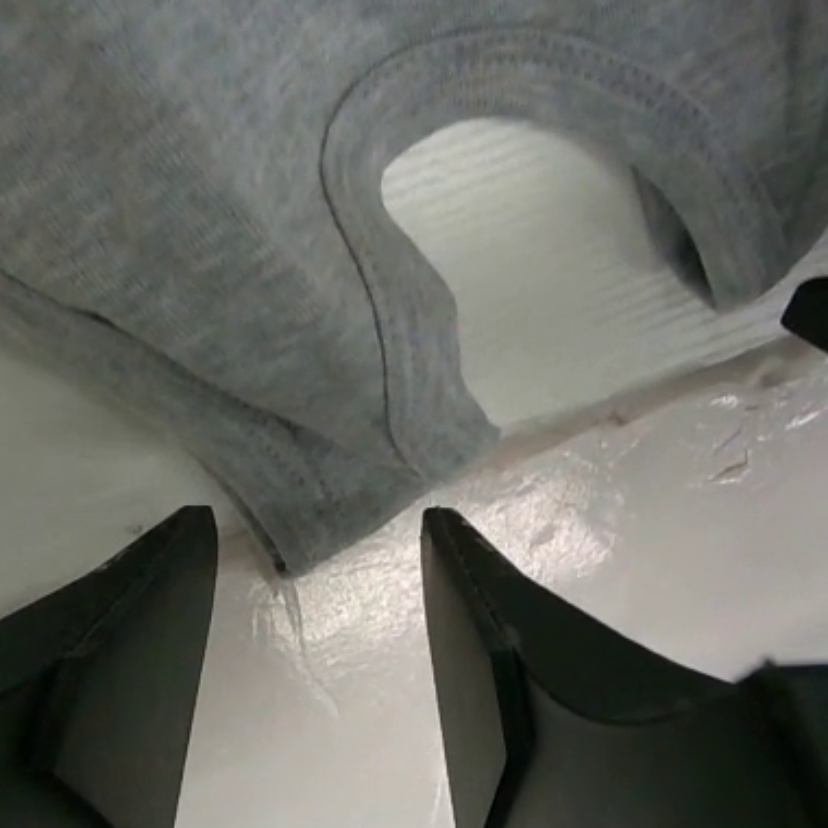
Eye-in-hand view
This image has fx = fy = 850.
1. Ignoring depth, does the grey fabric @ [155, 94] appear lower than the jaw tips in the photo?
no
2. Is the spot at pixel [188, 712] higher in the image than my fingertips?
no
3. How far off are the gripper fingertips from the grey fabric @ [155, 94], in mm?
74 millimetres
